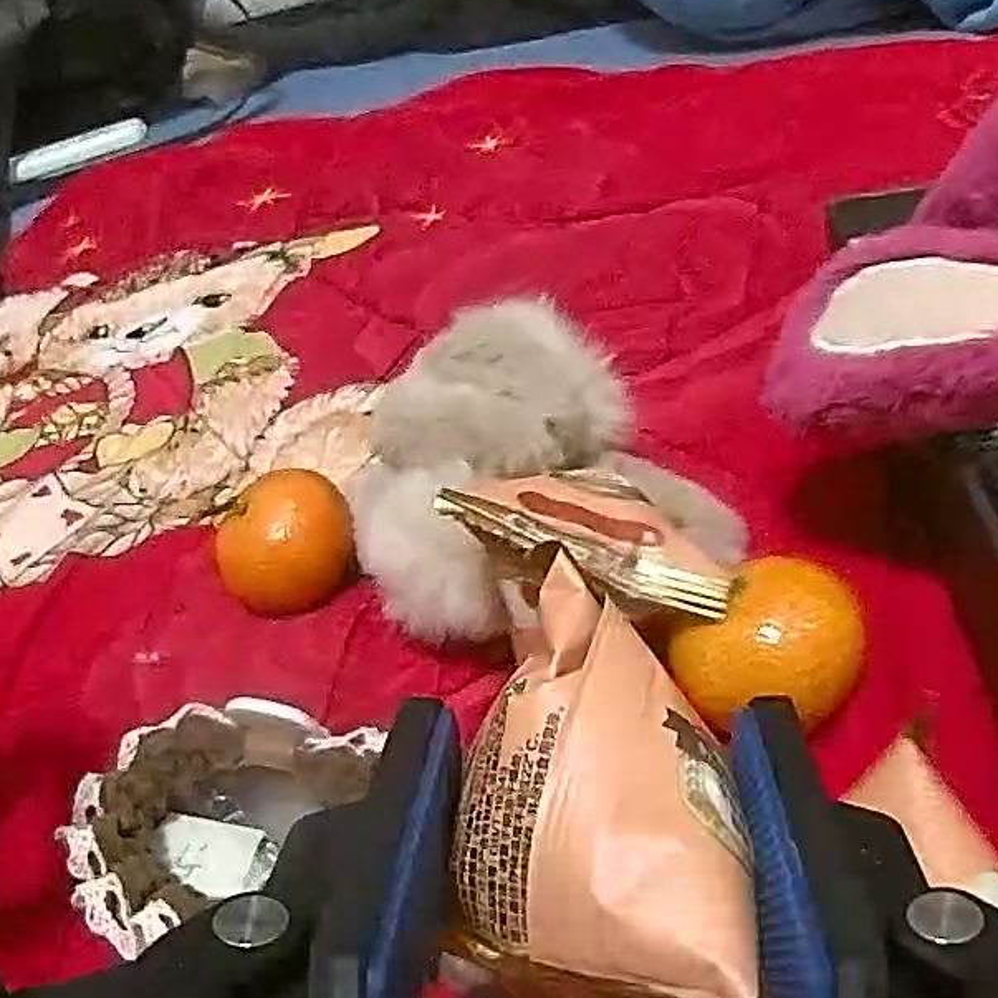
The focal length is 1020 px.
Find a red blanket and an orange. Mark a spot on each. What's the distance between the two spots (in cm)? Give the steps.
Red blanket: at (664, 204), depth ≈ 44.7 cm
Orange: at (783, 638), depth ≈ 19.0 cm
Offset across the image ≈ 14.9 cm
Depth offset = 44.7 − 19.0 = 25.7 cm
Straight-line distance = √(offset across the image² + depth offset²) = √(14.9² + 25.7²) = 29.7 cm
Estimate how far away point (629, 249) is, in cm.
41.4
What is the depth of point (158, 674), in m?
0.242
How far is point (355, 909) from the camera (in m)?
0.078
